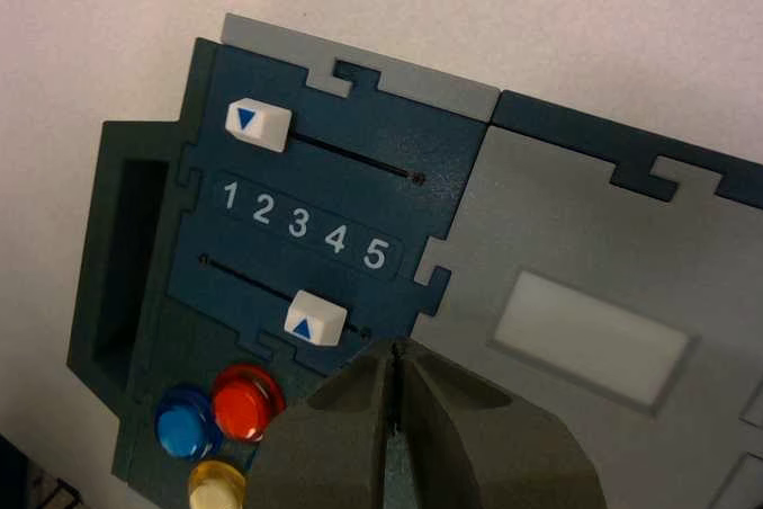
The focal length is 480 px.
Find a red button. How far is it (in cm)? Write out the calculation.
Position in the image: (248, 394)
Edges: (221, 430), (266, 373)
Size in the image = √((266 − 221)² + (430 − 373)²) = 73 px
Real size ≈ 2.8 cm
Distance from the camera = focal length × real size ÷ size in the image = 480 × 2.8 ÷ 73 = 18.4 cm
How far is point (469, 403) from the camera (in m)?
0.09
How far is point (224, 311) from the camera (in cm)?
18.4
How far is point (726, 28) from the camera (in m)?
0.19
